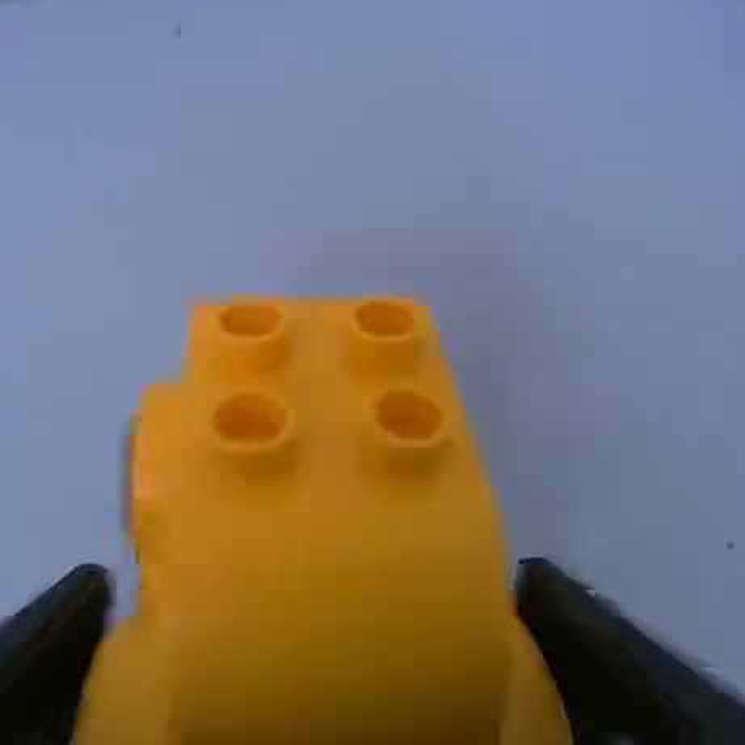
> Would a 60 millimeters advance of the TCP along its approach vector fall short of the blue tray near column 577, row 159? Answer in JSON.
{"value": true}
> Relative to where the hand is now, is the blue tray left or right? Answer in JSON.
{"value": "right"}
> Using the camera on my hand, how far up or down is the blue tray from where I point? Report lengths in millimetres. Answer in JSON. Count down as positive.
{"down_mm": -48}
